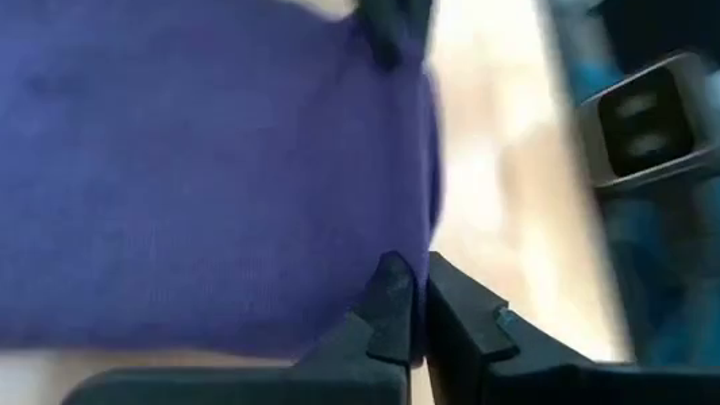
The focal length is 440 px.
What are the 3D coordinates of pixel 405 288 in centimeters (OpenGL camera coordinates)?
(0.9, -1.6, -8.2)

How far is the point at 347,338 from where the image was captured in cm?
6.4

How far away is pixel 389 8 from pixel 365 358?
0.114 metres

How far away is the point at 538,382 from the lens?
0.143 feet

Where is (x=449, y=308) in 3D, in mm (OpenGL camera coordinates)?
(15, -18, -74)

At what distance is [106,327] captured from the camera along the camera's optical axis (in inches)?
3.69

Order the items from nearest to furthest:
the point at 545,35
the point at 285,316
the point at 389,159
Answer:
the point at 285,316 → the point at 389,159 → the point at 545,35

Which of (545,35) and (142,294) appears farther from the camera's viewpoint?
(545,35)

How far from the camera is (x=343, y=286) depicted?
0.121 m

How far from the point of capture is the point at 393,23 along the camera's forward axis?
0.457 ft

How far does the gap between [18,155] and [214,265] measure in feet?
0.158

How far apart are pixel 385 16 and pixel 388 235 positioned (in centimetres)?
6.9

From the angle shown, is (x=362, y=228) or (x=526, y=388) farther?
(x=362, y=228)

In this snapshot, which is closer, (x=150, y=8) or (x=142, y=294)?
(x=142, y=294)

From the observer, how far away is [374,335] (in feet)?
0.213

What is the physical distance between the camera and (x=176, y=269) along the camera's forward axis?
0.104 metres

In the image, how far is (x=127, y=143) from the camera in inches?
4.26

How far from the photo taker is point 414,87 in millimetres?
141

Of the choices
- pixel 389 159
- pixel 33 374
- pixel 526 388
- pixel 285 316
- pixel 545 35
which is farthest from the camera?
pixel 545 35

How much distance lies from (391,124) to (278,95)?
0.036m

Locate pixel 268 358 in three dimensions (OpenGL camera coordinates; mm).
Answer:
(-23, -38, -108)

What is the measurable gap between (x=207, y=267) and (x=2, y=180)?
0.046 m
